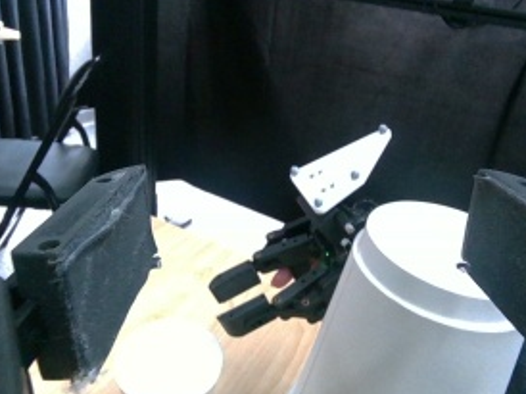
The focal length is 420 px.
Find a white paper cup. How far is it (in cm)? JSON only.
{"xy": [169, 354], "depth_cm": 36.3}
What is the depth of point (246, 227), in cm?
182.8
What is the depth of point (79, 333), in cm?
7.1
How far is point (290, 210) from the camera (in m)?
1.512
